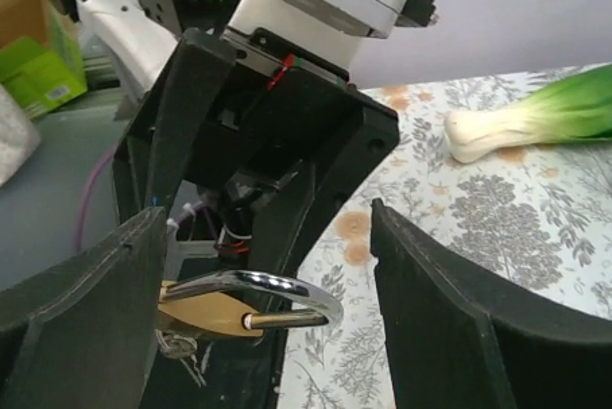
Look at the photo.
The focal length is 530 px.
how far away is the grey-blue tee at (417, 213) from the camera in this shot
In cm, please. grey-blue tee not found
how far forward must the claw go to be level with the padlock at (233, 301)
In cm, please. approx. 1.5 cm
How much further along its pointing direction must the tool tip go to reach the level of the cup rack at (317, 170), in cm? not in this picture
